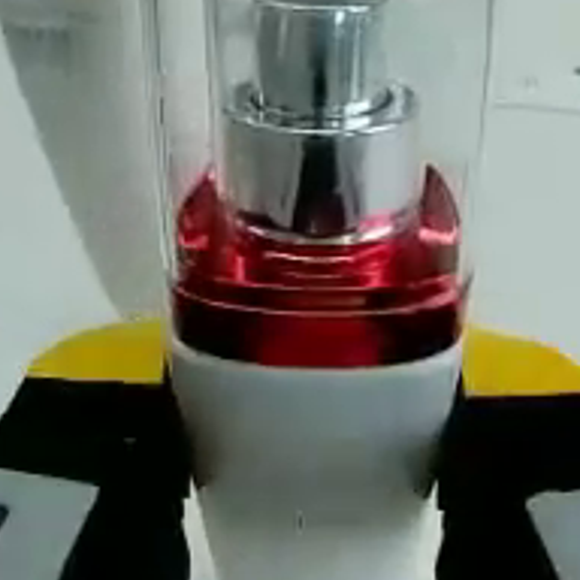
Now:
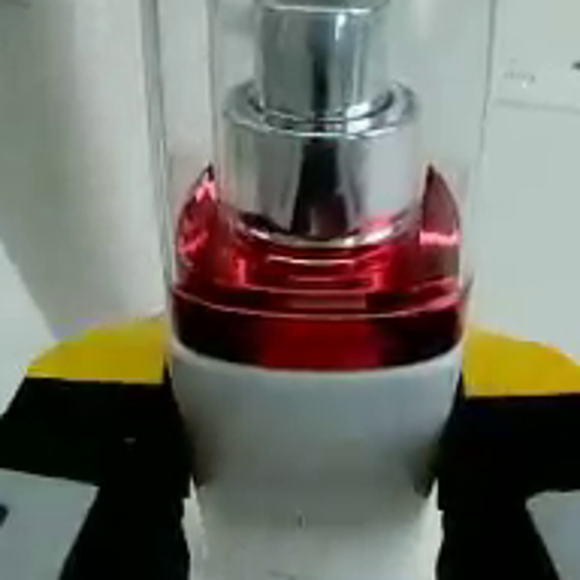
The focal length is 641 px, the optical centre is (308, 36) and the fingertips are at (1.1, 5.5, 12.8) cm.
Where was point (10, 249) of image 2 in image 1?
[91, 252]
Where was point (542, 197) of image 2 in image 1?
[543, 191]
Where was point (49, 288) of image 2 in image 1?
[119, 288]
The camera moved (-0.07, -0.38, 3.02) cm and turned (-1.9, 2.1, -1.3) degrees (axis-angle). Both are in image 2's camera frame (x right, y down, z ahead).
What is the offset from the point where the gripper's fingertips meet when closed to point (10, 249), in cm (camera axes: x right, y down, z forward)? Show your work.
Match in image 1: (91, 252)
Lens distortion: too large to triangulate
Estimated depth: about 14.5 cm
Right of the camera: about -7.6 cm
Down from the camera: about 5.5 cm
From the fingertips = (right, down, depth) - fingertips = (-7.6, 5.5, 14.5) - (1.1, 5.5, 12.8) = (-8.7, 0.0, 1.7) cm
Is that point where the fingertips would close? no
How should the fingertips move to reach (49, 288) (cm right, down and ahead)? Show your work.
Match in image 1: (119, 288)
Lens distortion: too large to triangulate
Estimated depth: about 14.9 cm
Right of the camera: about -6.8 cm
Down from the camera: about 6.6 cm
From the fingertips = (right, down, depth) - fingertips = (-6.8, 6.6, 14.9) - (1.1, 5.5, 12.8) = (-7.9, 1.1, 2.1) cm
Is that point where the fingertips would close? no
